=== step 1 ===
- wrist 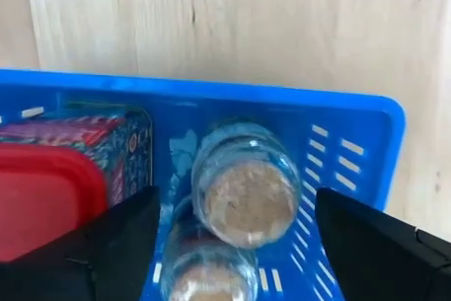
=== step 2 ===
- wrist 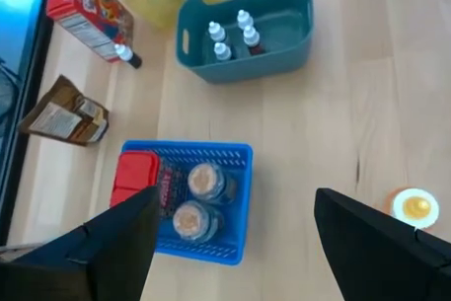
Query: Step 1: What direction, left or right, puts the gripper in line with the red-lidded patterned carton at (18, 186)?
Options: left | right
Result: left
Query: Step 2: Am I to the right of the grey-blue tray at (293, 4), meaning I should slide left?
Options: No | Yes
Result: No
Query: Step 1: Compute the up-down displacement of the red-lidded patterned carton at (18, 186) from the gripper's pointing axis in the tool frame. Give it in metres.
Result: Up: 0.019 m
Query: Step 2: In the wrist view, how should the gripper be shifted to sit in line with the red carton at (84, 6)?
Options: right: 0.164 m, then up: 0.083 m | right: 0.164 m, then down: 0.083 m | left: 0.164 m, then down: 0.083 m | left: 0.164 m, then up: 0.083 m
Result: left: 0.164 m, then up: 0.083 m
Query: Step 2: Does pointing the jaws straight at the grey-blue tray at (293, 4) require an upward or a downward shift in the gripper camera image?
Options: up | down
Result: up
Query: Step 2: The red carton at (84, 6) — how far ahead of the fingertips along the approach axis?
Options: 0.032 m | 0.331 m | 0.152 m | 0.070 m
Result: 0.331 m
